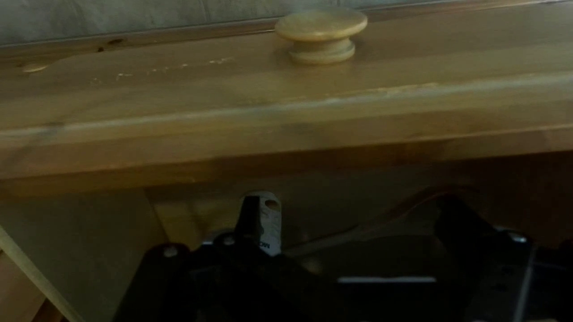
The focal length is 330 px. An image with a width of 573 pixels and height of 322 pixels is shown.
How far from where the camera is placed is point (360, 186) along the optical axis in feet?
0.98

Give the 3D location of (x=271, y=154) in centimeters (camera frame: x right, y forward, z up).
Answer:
(-0.6, 11.9, 0.3)

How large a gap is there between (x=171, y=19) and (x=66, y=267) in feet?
2.43

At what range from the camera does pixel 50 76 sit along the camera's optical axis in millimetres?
198

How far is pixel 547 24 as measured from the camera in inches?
7.53

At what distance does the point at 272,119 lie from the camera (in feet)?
0.43

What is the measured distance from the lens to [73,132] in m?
0.14

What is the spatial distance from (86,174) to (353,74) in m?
0.12

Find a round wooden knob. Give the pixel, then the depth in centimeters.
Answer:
(321, 35), 15.6 centimeters

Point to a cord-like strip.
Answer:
[358,235]

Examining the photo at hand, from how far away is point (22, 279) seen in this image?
0.22 m

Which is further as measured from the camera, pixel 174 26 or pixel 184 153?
pixel 174 26

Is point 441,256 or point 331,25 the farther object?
point 441,256

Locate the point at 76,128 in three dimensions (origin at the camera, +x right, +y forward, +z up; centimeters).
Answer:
(-8.9, 13.8, 1.4)

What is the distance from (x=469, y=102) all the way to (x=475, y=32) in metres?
0.09

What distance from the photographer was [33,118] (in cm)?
14.8

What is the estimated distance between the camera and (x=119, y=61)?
0.21m

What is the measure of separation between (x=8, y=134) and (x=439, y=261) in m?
0.36

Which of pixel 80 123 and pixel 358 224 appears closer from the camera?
pixel 80 123
